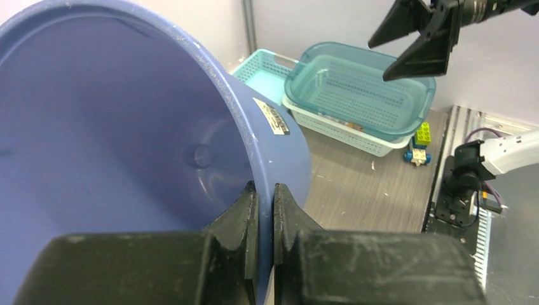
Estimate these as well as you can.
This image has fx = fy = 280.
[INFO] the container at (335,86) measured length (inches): 14.8
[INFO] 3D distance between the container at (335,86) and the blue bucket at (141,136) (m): 0.736
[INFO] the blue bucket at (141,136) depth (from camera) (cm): 25.7
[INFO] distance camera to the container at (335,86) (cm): 88.0
